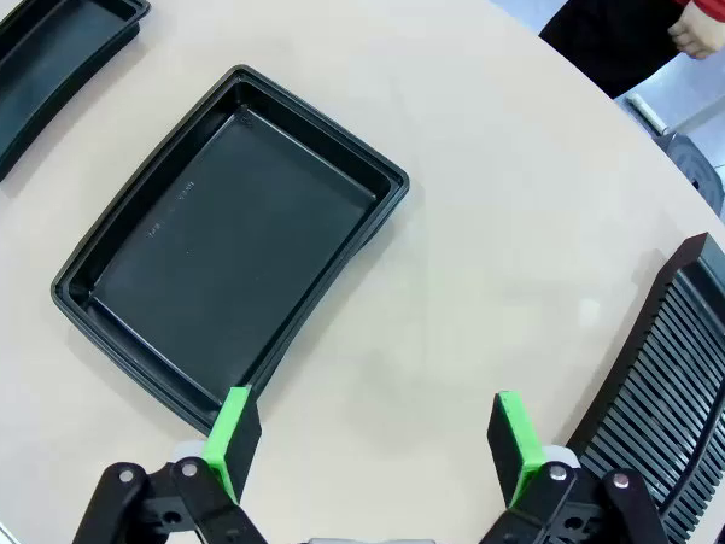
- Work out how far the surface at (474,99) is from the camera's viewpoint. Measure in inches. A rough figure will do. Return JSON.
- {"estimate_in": 12}
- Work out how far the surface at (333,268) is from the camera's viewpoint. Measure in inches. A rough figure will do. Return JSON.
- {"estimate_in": 10}
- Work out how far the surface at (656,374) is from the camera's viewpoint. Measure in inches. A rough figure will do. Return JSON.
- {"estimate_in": 11}
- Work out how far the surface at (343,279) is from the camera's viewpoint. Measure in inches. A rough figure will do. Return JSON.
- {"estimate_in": 11}
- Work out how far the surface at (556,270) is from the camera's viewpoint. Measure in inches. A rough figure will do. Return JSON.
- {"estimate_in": 11}
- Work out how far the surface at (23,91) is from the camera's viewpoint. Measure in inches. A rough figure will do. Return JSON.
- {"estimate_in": 10}
